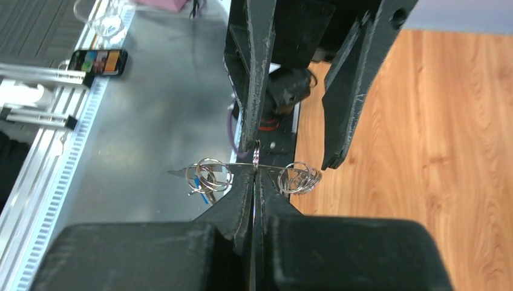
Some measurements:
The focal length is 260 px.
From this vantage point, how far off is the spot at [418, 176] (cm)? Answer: I'd say 51 centimeters.
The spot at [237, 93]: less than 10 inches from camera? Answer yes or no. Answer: Yes.
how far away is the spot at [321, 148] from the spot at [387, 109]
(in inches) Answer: Approximately 7 inches.
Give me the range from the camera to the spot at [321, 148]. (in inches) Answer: Somewhere near 21 inches.
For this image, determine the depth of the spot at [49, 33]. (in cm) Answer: I'd estimate 179 centimeters.
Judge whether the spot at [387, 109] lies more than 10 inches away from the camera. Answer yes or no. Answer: Yes.
